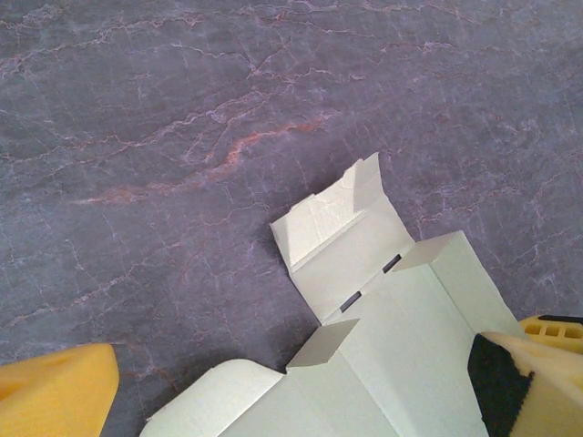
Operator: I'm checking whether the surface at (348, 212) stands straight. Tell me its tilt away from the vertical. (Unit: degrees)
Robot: 57 degrees.
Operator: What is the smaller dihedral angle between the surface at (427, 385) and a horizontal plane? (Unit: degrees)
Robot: 3 degrees.
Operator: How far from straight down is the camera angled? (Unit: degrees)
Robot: 24 degrees.
